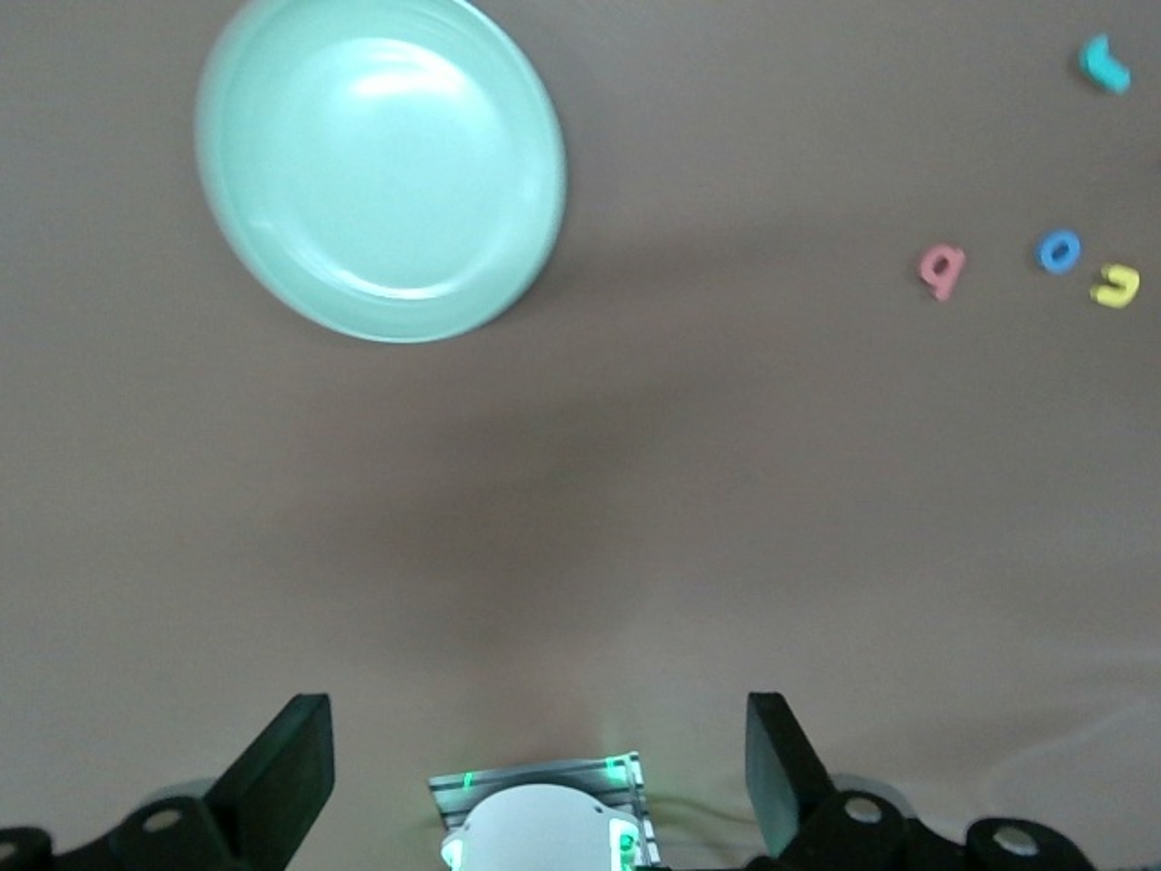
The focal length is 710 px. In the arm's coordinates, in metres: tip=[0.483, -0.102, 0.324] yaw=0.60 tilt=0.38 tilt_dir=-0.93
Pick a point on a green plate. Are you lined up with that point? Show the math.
Green plate: at (381, 149)
Going straight down, the gripper lands at: (558, 311)
Offset right in the picture ≈ -0.099 m
Offset up in the picture ≈ 0.101 m
Picture right, in the arm's axes = (cos(yaw), sin(yaw)) = (cos(0.60), sin(0.60)) = (0.825, 0.565)
Picture up, in the arm's axes = (-sin(yaw), cos(yaw)) = (-0.565, 0.825)
Move = offset right · picture right + offset up · picture up = -0.099 · (0.825, 0.565) + 0.101 · (-0.565, 0.825) = (-0.139, 0.027) m
New position = tip + move = (0.483, -0.102) + (-0.139, 0.027) = (0.344, -0.075) m
Distance to move = √((-0.139)² + 0.027²) = 0.142 m
Lined up (within 0.02 m)? 0.142 ≥ 0.02, so no
